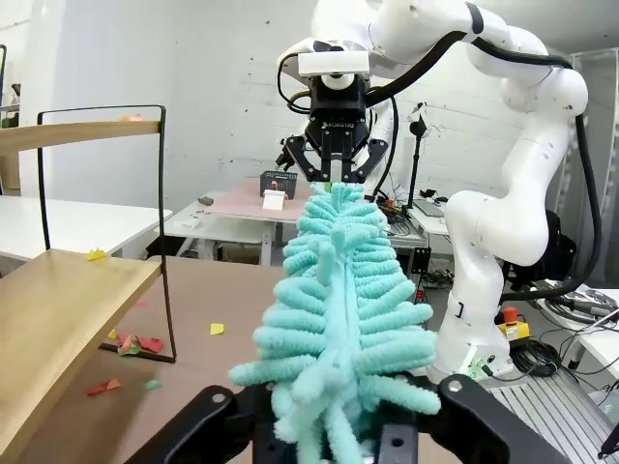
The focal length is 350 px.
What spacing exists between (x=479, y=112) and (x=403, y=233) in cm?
214.1

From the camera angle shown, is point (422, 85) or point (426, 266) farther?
point (422, 85)

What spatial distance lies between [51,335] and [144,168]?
2.536 m

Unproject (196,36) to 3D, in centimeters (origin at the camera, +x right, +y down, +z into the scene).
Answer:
(-109.1, -193.7, 286.4)

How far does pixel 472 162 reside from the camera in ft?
10.625

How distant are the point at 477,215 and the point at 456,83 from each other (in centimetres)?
297.5

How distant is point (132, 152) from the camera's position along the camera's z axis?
2260 millimetres

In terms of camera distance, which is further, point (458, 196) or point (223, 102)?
point (223, 102)

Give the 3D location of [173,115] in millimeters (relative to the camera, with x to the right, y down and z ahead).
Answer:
(-1328, -1185, 3090)

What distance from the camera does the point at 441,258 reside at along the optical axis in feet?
11.510

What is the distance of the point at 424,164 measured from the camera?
3.223m

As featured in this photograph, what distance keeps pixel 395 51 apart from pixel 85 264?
510mm

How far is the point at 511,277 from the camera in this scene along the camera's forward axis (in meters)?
2.359

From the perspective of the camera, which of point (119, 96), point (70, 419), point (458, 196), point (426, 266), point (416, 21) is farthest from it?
point (119, 96)

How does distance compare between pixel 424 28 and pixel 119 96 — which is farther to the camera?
pixel 119 96

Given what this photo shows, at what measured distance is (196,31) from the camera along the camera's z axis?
2.847 metres

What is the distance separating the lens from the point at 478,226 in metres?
0.632

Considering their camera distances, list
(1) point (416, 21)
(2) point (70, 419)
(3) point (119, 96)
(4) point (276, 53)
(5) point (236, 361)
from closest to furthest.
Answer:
1. (2) point (70, 419)
2. (1) point (416, 21)
3. (5) point (236, 361)
4. (3) point (119, 96)
5. (4) point (276, 53)

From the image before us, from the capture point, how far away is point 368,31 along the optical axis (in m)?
0.434

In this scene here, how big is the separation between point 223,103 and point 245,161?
0.606 meters

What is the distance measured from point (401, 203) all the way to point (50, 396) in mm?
2252

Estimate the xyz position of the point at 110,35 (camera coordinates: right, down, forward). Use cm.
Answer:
(-128.9, -130.7, 173.1)

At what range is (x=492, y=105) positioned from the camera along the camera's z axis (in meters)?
3.059
